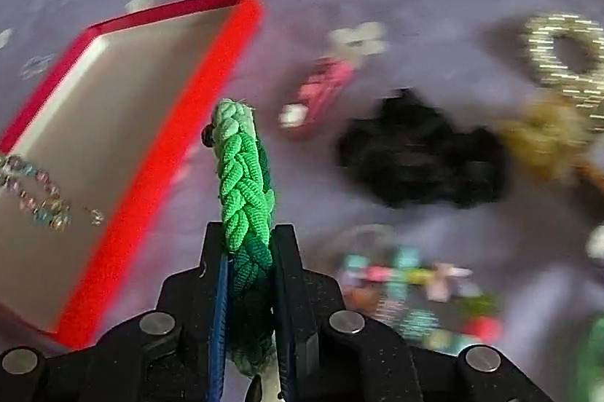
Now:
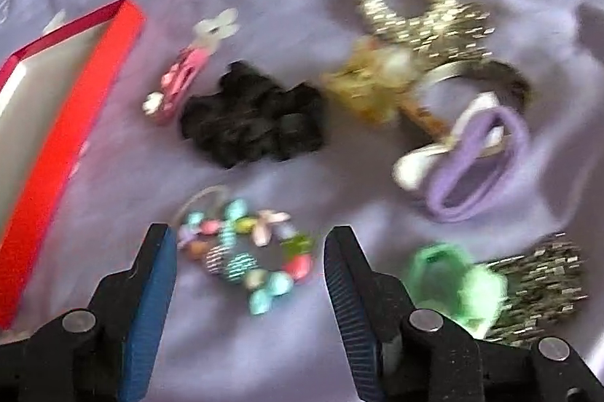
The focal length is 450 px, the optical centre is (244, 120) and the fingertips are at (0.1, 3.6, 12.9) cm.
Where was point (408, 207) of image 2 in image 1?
[587, 273]
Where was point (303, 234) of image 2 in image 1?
[486, 294]
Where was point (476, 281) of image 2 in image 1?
out of view
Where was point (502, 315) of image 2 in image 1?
out of view
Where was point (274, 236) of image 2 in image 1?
[453, 292]
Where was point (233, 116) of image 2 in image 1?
[395, 147]
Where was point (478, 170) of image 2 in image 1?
out of view
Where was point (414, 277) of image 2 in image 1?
[592, 345]
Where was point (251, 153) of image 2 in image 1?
[426, 195]
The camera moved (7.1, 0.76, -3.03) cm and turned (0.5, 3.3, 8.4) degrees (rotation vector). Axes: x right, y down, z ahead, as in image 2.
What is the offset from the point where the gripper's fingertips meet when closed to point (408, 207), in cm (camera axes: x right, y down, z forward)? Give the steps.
Same point in image 1: (587, 273)
Lens distortion: too large to triangulate
Depth ≈ 17.2 cm
Right of the camera ≈ 6.7 cm
Down from the camera ≈ 3.5 cm
Offset = (right, down, depth) - fingertips = (6.7, 3.5, 17.2) - (0.1, 3.6, 12.9) = (6.6, -0.1, 4.3) cm
If I closed now, would that point be between the fingertips? no
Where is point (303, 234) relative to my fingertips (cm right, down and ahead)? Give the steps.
Same point in image 1: (486, 294)
Lens distortion: too large to triangulate
Depth ≈ 18.6 cm
Right of the camera ≈ 2.5 cm
Down from the camera ≈ 4.9 cm
Offset = (right, down, depth) - fingertips = (2.5, 4.9, 18.6) - (0.1, 3.6, 12.9) = (2.4, 1.3, 5.7) cm
If I closed now, would that point be between the fingertips? no
